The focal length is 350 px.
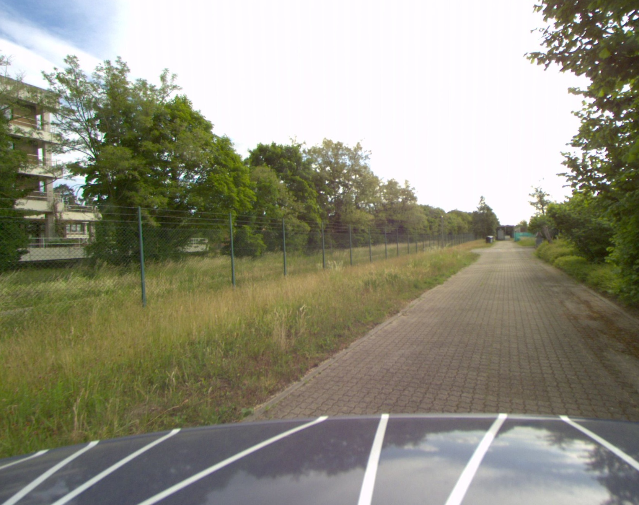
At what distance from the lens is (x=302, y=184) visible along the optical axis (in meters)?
36.0

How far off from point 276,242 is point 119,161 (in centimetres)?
1510

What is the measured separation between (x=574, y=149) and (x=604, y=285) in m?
4.22

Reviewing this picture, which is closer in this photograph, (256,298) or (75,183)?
(256,298)

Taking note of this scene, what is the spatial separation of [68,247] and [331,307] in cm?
3378

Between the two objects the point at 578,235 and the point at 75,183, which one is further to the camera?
the point at 75,183

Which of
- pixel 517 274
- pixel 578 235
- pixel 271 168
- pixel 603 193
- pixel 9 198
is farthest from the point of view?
pixel 271 168

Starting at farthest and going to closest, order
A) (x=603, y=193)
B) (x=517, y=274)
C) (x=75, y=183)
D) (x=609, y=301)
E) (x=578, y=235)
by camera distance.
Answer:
(x=75, y=183), (x=517, y=274), (x=578, y=235), (x=609, y=301), (x=603, y=193)

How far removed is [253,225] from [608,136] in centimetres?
2691

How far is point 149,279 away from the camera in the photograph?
17.9 meters

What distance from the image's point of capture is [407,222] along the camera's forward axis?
68009mm

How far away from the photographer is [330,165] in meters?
46.5

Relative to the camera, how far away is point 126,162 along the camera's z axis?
21.6 meters

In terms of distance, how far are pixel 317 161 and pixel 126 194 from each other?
22.9 metres

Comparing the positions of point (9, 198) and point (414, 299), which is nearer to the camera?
point (414, 299)

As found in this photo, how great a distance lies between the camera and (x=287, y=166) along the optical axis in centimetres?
3660

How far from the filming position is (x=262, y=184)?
29.7m

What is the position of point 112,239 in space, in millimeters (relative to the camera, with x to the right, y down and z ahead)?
(-11397, -789, 22546)

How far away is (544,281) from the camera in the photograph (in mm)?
11124

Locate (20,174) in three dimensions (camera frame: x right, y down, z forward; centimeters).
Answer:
(-1327, -363, 1878)

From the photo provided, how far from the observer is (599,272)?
8.96 meters

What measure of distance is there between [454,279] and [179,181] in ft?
65.8

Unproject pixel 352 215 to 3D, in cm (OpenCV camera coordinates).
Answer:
(437, -456, 4248)
